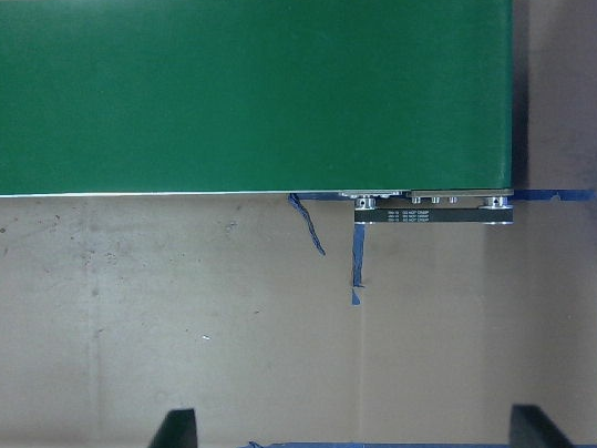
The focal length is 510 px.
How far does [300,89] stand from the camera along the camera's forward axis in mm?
396

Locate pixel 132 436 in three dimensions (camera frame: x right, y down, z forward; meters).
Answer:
(-0.159, 0.203, 0.492)

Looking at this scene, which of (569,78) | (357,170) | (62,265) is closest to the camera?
(357,170)

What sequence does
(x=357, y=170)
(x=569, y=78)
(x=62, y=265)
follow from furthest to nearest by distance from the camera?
(x=62, y=265)
(x=569, y=78)
(x=357, y=170)

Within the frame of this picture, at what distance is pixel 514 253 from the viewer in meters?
0.463

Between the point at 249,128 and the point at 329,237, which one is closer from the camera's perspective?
the point at 249,128

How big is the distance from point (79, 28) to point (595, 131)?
0.444m

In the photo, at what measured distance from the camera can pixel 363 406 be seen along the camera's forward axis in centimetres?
47.9

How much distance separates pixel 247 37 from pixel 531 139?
0.264 meters

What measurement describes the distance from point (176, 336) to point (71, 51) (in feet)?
0.851

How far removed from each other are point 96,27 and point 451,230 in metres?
0.340

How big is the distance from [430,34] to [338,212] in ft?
0.552

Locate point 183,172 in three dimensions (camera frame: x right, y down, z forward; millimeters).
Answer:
(-89, -40, 401)

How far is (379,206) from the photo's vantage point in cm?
41.6

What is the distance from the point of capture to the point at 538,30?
449 millimetres

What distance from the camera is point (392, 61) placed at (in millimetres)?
391

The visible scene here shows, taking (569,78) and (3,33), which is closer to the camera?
(3,33)

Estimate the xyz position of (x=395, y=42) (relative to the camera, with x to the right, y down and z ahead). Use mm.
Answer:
(74, -138, 390)

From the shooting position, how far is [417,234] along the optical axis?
1.530 feet

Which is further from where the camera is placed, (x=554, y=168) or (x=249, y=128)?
(x=554, y=168)

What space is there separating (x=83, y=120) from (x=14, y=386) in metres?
0.272

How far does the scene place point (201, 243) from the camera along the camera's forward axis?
0.477 m

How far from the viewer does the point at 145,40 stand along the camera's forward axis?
399mm
